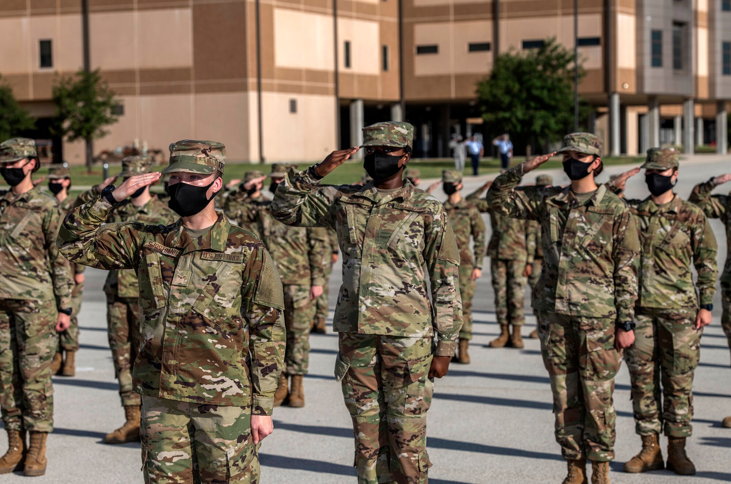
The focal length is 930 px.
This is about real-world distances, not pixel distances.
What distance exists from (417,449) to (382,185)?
1590 millimetres

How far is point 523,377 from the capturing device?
10.4 metres

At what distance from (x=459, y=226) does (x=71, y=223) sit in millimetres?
7803

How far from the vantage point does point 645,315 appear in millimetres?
7172

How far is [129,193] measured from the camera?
4.46 m

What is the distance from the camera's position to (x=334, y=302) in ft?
54.0

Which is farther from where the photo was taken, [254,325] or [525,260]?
[525,260]

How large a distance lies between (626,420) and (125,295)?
462 cm

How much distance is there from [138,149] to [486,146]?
23.4 m

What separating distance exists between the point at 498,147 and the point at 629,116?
1383 centimetres

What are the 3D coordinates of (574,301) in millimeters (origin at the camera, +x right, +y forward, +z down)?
(1419, 6348, 402)

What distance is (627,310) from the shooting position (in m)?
6.42

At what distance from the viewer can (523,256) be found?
504 inches

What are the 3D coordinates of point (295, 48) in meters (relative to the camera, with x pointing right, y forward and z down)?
(-3.42, 45.62, -9.45)

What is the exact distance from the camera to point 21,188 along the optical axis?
278 inches

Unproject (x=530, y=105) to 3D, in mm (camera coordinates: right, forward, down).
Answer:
(7313, 41344, -6033)

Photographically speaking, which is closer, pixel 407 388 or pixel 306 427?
pixel 407 388

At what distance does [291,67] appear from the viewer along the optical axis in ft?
149

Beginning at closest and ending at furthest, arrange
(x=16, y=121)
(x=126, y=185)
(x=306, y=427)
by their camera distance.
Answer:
(x=126, y=185), (x=306, y=427), (x=16, y=121)

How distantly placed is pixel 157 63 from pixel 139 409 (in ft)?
128

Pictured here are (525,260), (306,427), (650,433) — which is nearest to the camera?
(650,433)

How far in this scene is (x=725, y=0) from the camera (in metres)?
59.6
